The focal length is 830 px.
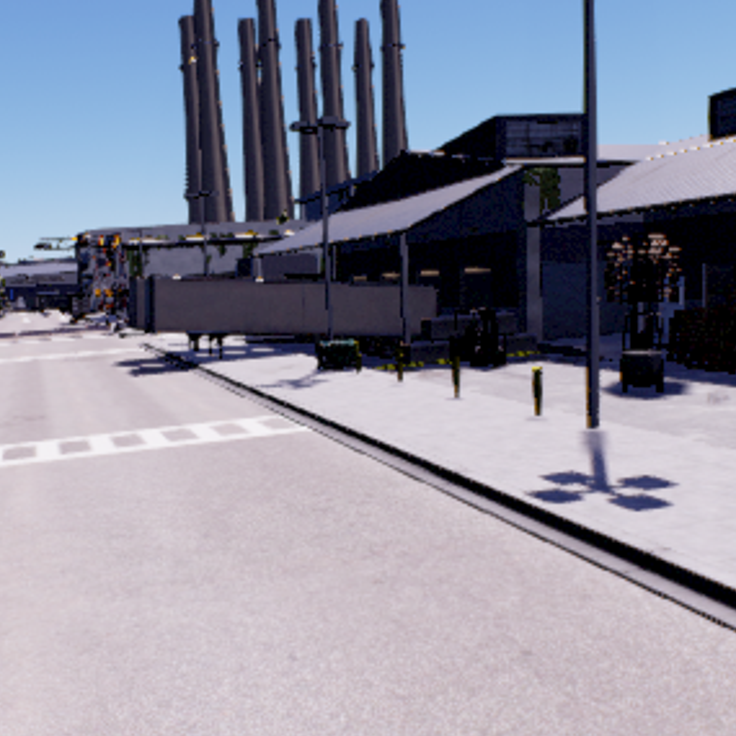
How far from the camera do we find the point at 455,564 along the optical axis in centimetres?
1159

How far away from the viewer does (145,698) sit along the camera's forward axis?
7.92m

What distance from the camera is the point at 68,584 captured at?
36.2ft

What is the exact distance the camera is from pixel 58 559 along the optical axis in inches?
477

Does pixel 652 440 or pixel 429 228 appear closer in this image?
pixel 652 440

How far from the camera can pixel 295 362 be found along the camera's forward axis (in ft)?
121

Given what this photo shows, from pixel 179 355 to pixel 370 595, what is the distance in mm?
35079

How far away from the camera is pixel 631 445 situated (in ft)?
57.3

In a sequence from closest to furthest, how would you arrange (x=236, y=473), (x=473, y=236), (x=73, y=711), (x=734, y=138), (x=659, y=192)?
(x=73, y=711) → (x=236, y=473) → (x=659, y=192) → (x=734, y=138) → (x=473, y=236)

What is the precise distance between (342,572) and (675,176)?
26.6m

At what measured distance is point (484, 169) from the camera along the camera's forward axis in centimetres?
4027

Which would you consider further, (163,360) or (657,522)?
(163,360)

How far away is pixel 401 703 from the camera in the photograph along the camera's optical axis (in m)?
7.85

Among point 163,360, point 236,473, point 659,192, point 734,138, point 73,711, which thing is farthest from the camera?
point 163,360

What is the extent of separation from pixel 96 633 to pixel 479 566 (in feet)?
16.9

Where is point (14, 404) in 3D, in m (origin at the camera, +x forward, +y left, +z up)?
(29.72, 13.46, -1.39)

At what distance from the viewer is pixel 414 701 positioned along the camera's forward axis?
311 inches

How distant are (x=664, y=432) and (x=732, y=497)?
586 cm

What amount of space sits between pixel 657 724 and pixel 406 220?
30.8 m

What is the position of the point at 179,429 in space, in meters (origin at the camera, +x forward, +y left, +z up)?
(22.82, 5.42, -1.78)

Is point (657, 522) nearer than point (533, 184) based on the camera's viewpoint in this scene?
Yes

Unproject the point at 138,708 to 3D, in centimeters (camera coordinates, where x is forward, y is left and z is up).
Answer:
(772, 226, -333)

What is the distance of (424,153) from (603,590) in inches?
1484
